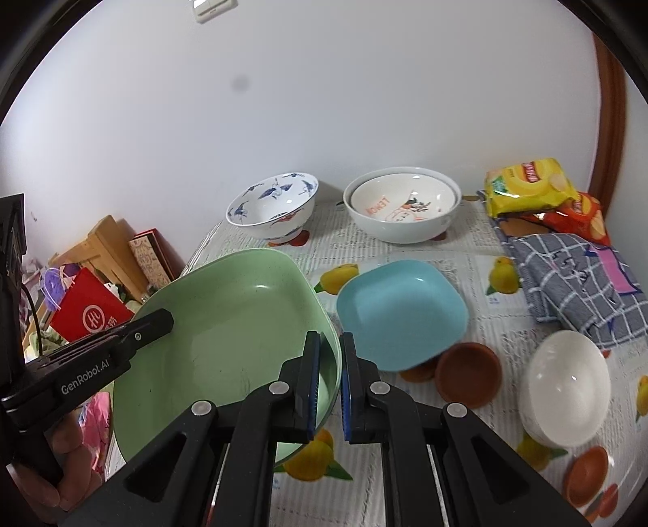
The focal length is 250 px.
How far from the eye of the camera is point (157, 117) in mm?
403

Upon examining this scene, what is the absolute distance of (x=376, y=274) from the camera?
1.068 ft

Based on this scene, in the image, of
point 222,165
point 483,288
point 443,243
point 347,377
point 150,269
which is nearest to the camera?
point 347,377

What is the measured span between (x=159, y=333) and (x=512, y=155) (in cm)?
61.5

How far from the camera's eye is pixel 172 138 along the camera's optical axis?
44.7 cm

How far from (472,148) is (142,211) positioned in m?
0.912

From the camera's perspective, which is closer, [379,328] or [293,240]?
[379,328]

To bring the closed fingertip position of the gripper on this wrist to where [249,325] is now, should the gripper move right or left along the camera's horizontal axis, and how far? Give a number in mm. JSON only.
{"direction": "left", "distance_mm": 54}

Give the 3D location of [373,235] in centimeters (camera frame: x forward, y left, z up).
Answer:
(37.8, -6.8, 6.3)

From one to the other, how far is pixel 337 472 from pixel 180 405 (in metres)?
0.164

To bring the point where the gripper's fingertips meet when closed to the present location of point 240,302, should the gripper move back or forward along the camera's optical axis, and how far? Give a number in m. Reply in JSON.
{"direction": "forward", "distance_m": 0.039}

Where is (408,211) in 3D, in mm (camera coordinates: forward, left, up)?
(422, -141, 116)

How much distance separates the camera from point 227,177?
0.519m

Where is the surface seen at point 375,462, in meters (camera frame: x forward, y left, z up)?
(0.191, -0.045, -0.181)

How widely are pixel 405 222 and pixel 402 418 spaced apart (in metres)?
0.289

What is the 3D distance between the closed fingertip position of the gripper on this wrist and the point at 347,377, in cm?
4.5

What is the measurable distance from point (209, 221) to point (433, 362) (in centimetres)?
62.8

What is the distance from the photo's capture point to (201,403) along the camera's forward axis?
2.52 inches

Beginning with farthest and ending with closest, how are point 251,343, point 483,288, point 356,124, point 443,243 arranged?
point 356,124 > point 443,243 > point 483,288 > point 251,343

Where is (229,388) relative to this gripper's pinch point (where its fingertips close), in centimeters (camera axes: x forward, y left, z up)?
(0.8, 6.4, -3.4)

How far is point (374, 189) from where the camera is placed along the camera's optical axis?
1.461 ft

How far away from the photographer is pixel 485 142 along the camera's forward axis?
36.6 cm

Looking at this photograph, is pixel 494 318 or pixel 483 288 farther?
pixel 483 288

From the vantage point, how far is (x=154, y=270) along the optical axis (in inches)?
28.16

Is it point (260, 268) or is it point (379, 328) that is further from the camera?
point (379, 328)

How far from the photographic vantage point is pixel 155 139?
447 millimetres

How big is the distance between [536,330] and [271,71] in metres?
0.589
